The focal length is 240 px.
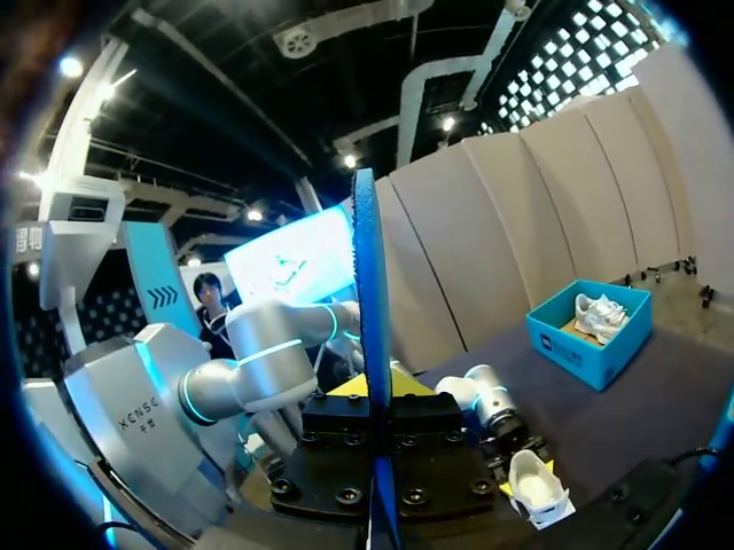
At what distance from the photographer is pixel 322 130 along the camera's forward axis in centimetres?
394.0

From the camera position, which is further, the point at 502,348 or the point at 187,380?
the point at 502,348

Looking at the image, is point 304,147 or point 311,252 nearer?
point 311,252

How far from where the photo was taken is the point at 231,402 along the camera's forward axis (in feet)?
1.03

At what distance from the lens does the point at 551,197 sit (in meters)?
1.83

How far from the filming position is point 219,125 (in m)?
2.57

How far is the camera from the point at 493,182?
1688 millimetres

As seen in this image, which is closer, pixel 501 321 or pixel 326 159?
pixel 501 321

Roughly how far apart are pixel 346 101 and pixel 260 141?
1728mm

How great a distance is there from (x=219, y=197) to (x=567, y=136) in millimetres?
5874

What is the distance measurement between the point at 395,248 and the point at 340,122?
355.6cm

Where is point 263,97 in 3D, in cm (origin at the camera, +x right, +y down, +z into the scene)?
(-187.3, -286.4, 258.4)

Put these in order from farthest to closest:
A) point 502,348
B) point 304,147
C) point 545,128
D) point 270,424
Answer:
1. point 304,147
2. point 545,128
3. point 270,424
4. point 502,348

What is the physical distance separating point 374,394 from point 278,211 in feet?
18.19

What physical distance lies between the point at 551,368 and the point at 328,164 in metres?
5.37

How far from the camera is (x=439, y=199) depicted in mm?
1831

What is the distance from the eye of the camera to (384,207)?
6.441 ft

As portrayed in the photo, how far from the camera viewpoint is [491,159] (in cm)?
168.5

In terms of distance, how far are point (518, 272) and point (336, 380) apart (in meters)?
1.98

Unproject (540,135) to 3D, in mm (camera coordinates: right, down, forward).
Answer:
(1500, -1398, 1626)

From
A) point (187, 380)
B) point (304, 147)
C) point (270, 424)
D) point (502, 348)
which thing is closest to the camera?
point (187, 380)

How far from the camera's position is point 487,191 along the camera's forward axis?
5.533 feet

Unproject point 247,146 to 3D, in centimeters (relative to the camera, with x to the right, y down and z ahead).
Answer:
(-247.1, -246.2, 335.2)
